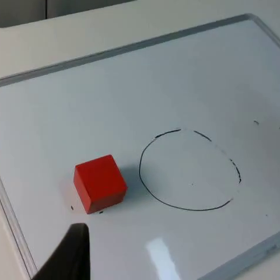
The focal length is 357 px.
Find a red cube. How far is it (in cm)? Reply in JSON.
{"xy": [100, 183], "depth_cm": 42.2}
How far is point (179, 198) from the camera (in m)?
0.485
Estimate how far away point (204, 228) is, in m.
0.469
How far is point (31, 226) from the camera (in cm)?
43.9
